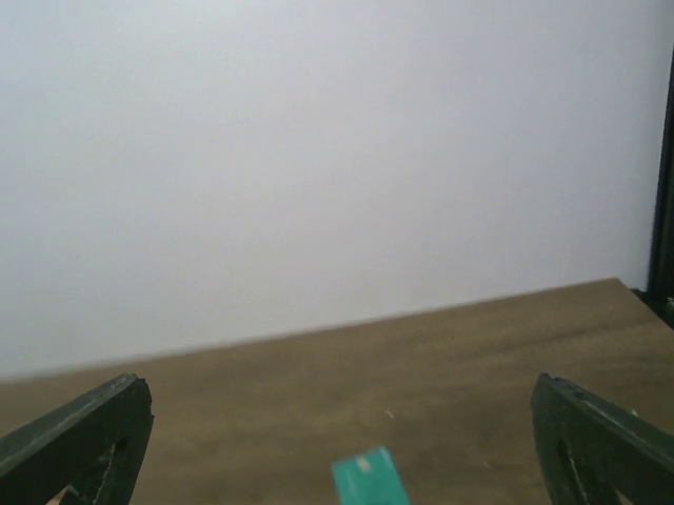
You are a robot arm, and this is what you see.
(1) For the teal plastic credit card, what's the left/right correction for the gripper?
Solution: right 2.4 centimeters
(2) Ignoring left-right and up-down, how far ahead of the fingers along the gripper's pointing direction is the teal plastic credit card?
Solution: 17.2 centimeters
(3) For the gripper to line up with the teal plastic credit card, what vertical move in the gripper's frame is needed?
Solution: down 26.3 centimeters
